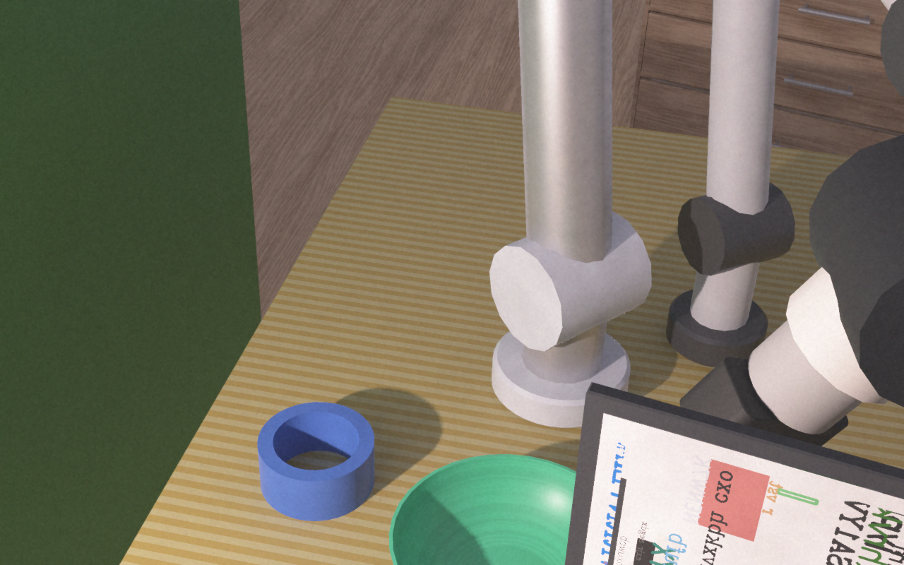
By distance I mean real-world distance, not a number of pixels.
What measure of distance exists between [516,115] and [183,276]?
1.665 ft

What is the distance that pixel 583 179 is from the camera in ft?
3.550

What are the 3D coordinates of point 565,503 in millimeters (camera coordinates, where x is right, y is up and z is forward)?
(98, -191, 1069)

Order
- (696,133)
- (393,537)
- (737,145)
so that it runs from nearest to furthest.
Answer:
(393,537) → (737,145) → (696,133)

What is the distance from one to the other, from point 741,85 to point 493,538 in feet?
1.541

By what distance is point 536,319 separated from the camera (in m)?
1.139

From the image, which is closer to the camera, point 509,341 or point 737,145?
point 737,145

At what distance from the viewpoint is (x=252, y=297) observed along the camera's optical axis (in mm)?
1993

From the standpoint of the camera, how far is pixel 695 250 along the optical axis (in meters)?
1.233

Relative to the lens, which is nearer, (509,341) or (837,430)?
(837,430)

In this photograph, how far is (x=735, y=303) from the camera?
125.3 cm

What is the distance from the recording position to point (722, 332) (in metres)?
1.269

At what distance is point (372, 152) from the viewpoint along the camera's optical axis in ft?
5.322

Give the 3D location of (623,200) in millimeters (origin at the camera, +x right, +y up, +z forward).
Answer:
(213, 101, 1542)

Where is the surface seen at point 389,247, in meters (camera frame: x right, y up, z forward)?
(-0.073, 0.041, 1.440)

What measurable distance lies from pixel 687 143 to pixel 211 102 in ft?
2.124

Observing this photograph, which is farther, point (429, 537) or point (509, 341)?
point (509, 341)

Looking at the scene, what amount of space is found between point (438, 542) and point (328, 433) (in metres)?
0.160

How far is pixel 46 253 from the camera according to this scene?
4.266 feet

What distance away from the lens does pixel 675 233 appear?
1485 millimetres

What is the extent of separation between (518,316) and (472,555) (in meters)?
0.232

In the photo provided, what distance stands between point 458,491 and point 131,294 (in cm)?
62.7

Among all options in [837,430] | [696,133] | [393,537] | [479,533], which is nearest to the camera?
[837,430]
